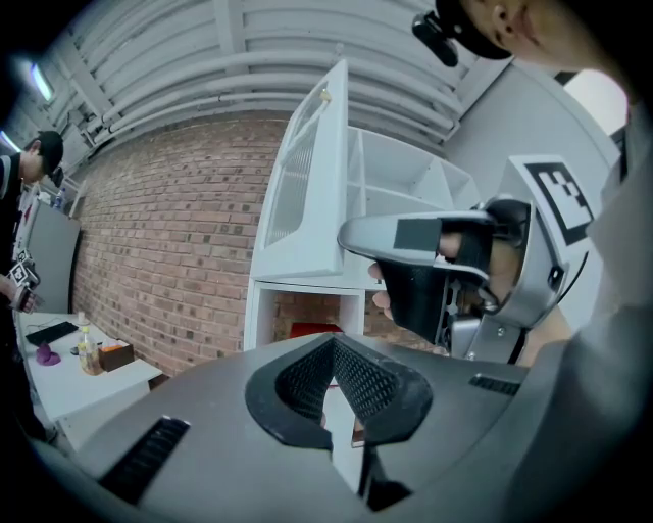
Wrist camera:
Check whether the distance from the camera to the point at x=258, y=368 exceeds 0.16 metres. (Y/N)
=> N
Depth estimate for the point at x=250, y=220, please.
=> In camera coordinates, the point at x=250, y=220 has a depth of 0.684 metres.
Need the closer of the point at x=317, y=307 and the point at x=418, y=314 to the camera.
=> For the point at x=317, y=307 versus the point at x=418, y=314, closer to the camera is the point at x=418, y=314.
